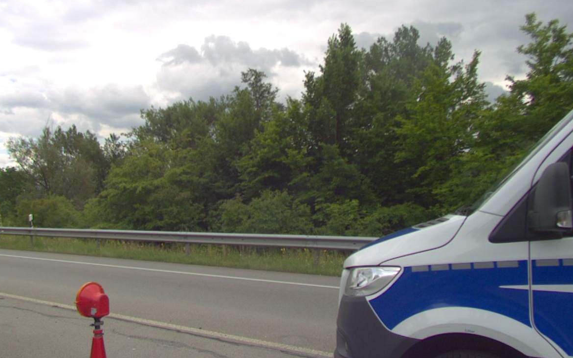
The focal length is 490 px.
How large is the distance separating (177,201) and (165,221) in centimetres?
92

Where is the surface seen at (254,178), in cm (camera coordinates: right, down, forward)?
(-128, 0, 1906)

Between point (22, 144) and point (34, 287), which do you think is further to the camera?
point (22, 144)

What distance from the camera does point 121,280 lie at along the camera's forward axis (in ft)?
31.4

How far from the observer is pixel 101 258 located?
45.5ft

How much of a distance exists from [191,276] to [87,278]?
227cm

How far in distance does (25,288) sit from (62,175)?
42.6m

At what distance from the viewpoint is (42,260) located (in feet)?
44.0

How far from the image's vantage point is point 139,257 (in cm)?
1363

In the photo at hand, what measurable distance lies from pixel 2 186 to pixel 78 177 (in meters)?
9.27

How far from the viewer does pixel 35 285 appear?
899 cm

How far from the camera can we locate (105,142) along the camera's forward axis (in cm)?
7563

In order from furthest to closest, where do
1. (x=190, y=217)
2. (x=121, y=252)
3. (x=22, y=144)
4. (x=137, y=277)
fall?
(x=22, y=144) > (x=190, y=217) > (x=121, y=252) > (x=137, y=277)

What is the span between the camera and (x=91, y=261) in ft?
43.1

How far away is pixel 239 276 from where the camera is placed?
10516mm

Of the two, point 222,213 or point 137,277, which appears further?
point 222,213

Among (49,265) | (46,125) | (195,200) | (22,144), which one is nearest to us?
(49,265)

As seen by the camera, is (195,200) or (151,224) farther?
(195,200)

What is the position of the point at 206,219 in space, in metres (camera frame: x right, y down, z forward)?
(-3.68, 1.79, 22.14)

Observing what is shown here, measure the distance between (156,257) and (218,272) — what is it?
3.22 m

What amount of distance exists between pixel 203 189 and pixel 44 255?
772 cm

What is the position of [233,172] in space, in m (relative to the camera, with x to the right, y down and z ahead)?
(-2.48, -0.29, 22.52)

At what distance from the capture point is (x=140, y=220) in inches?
783
